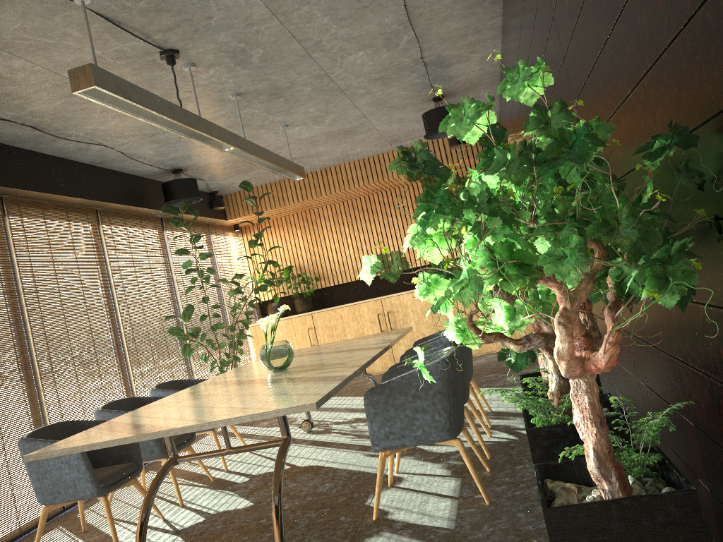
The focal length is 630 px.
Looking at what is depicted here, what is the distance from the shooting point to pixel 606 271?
148 cm

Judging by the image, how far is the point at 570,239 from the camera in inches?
52.1

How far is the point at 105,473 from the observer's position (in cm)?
473

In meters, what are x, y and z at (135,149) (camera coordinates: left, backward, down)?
(2.49, -6.91, -1.34)

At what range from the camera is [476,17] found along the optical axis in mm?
5281

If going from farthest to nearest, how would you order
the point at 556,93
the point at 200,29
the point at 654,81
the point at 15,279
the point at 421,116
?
1. the point at 421,116
2. the point at 15,279
3. the point at 200,29
4. the point at 556,93
5. the point at 654,81

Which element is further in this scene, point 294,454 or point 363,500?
point 294,454

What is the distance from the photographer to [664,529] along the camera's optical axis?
1.35 m

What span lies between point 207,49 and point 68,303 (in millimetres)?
3325

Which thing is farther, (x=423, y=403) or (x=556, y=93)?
(x=423, y=403)

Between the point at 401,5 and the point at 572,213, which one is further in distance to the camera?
the point at 401,5

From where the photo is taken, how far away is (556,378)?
2.19 m

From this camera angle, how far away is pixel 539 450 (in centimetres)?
206

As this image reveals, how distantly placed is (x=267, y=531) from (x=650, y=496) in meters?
3.37

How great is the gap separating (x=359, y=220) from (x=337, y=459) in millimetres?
6056

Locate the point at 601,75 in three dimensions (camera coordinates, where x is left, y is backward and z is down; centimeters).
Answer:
(-88, -229, -72)

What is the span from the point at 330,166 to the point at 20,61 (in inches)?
238

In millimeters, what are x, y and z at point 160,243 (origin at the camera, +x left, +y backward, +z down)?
(2783, -8674, -377)

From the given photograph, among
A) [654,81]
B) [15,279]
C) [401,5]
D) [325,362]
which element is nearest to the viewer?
[654,81]

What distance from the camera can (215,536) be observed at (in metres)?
4.33

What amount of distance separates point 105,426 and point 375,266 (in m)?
3.29

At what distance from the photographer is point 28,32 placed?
13.0ft

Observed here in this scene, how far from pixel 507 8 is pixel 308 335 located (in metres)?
6.87
